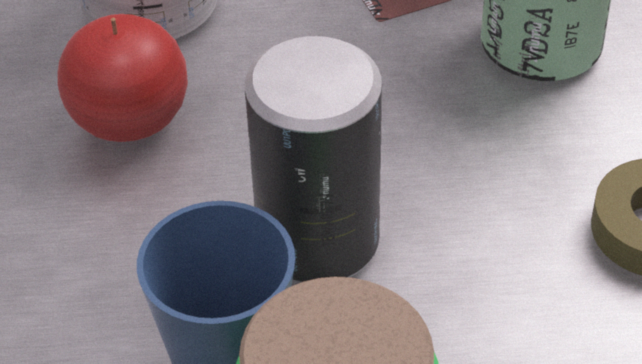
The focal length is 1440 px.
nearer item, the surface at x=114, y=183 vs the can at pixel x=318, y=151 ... can at pixel x=318, y=151
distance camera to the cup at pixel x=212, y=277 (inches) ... 28.1
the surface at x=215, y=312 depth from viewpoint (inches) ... 28.7
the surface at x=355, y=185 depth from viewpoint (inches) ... 27.8
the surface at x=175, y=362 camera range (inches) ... 27.1
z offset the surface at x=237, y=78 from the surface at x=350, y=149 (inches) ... 7.1
